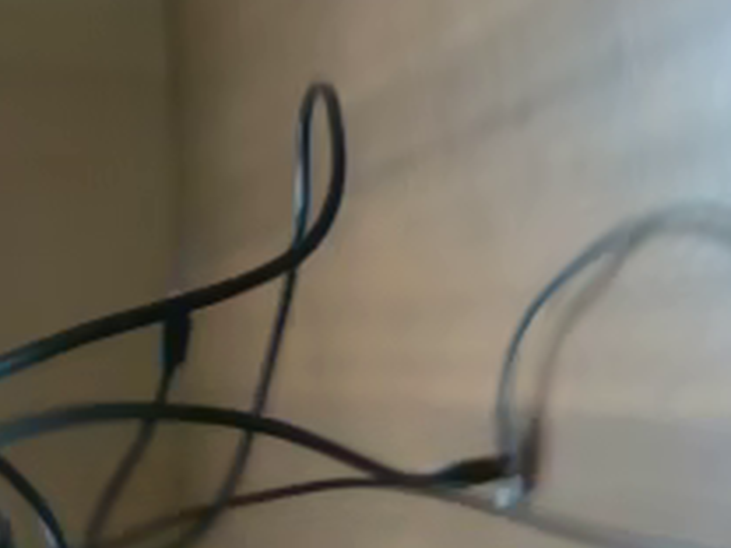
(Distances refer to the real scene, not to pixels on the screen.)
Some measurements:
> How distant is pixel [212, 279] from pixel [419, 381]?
31.5 cm.
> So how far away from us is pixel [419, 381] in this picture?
63.9 cm.
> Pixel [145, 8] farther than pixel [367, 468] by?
27.2 cm.
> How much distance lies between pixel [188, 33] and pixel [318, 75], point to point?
24.8 cm.
